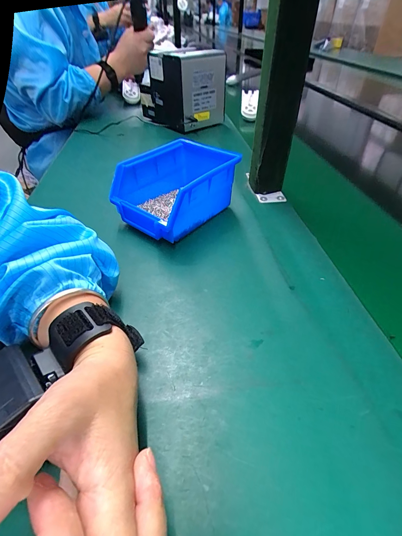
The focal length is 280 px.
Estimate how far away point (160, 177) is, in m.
0.333
